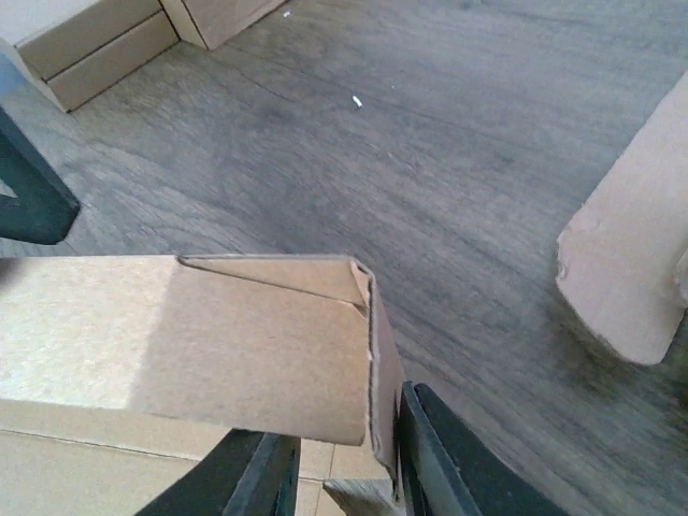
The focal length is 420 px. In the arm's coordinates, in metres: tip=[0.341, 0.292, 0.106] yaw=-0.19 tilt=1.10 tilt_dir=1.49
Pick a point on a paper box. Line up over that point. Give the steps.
Paper box: at (621, 278)
Going straight down, the gripper lands at: (348, 409)
Offset right in the picture ≈ 0.106 m
Offset up in the picture ≈ 0.076 m
Picture right, in the arm's axes = (cos(yaw), sin(yaw)) = (cos(-0.19), sin(-0.19)) = (0.982, -0.189)
Picture up, in the arm's axes = (-sin(yaw), cos(yaw)) = (0.189, 0.982)
Move = offset right × picture right + offset up × picture up = 0.106 × (0.982, -0.189) + 0.076 × (0.189, 0.982) = (0.118, 0.055) m
Goal = tip + move = (0.341, 0.292) + (0.118, 0.055) = (0.459, 0.347) m
Distance to move = √(0.118² + 0.055²) = 0.130 m
Lined up already (within 0.02 m)? 0.130 ≥ 0.02, so no
